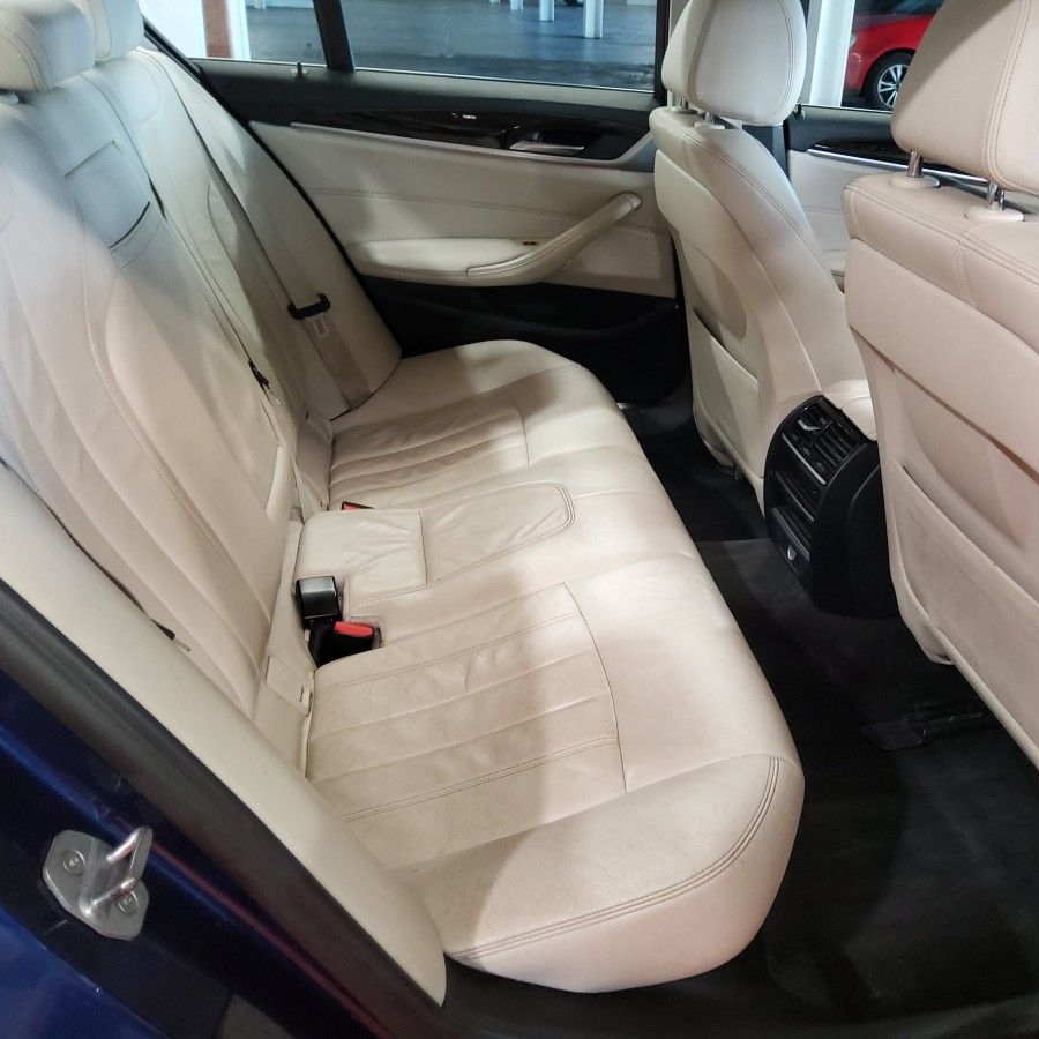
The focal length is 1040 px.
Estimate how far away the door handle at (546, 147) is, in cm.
190.4
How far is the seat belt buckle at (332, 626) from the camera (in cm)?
130.4
